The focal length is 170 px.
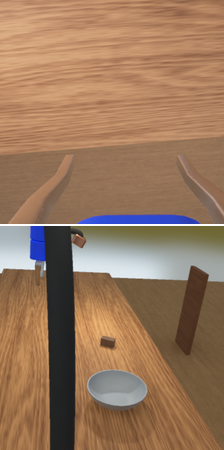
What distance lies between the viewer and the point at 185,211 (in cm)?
224.2

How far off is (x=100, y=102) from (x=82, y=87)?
0.063 meters

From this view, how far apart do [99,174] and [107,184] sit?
0.186 metres

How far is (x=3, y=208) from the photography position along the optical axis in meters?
2.159

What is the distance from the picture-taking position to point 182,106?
1.561 ft

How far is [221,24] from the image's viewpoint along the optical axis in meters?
0.381

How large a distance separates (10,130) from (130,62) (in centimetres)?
39.8

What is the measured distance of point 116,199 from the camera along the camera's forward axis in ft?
6.934

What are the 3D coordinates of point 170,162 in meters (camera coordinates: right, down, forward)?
(0.647, 0.559, 1.839)

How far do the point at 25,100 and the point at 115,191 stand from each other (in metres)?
1.876

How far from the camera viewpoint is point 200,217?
91.00 inches

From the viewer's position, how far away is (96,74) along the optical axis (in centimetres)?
43.3

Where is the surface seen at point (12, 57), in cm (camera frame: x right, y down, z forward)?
(-23.7, -13.0, 41.3)

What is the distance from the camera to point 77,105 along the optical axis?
0.472 metres

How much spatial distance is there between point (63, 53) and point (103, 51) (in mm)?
96

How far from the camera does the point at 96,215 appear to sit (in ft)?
7.375

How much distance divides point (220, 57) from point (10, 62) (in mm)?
516

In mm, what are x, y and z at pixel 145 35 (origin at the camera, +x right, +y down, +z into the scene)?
(77, -178, 391)
